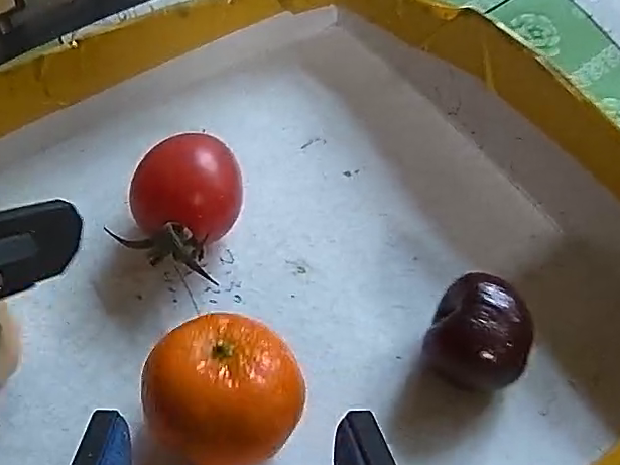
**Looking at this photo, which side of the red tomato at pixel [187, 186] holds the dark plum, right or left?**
right

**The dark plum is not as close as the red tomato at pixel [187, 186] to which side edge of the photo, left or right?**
left

